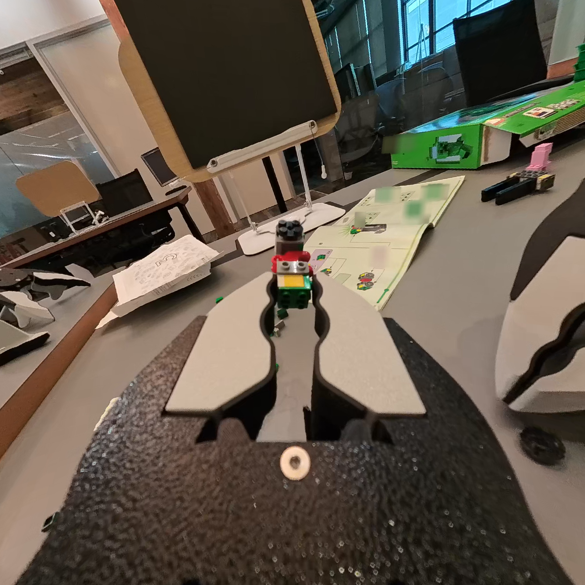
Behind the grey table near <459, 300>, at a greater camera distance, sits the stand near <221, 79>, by 0.198 meters.
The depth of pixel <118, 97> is 2.862 meters.
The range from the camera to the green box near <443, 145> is 0.504 meters.
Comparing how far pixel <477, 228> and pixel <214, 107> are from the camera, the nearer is pixel <477, 228>.
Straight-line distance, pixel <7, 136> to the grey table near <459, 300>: 4.672 meters.
